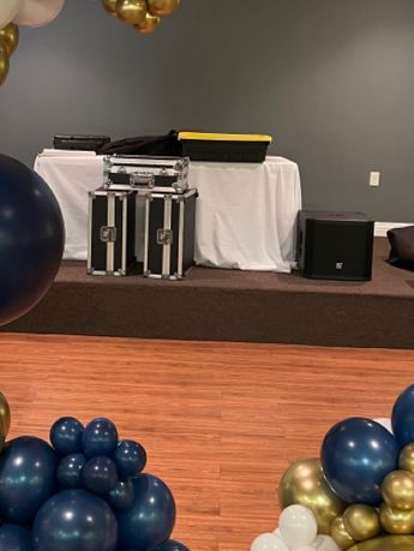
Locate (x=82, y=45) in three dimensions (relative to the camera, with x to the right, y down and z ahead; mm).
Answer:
(-938, -1735, 6486)

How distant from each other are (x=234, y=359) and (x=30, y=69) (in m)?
3.28

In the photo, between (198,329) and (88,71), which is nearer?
(198,329)

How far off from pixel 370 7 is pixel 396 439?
5.14m

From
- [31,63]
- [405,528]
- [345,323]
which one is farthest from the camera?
[31,63]

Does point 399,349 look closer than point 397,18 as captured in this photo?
Yes

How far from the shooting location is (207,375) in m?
4.05

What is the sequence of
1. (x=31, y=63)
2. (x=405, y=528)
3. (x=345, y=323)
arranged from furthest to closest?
1. (x=31, y=63)
2. (x=345, y=323)
3. (x=405, y=528)

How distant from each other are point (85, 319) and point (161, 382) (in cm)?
79

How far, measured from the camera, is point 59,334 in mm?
4562

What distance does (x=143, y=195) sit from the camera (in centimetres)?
464

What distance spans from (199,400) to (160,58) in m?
3.55

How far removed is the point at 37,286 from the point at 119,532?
23.0 inches

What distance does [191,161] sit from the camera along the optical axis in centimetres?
477

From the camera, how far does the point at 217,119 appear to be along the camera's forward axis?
6.62 meters

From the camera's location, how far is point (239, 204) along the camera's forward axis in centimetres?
486

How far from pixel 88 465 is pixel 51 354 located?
2320mm

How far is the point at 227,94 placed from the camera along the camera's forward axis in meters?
6.59

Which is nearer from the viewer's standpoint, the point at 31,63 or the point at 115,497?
the point at 115,497

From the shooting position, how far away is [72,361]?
4.16m

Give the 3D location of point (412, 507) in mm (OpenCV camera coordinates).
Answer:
(412, 465, 1882)

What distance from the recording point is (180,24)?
21.2 ft

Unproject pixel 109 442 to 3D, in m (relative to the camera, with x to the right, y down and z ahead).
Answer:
(-0.22, 0.37, 2.03)
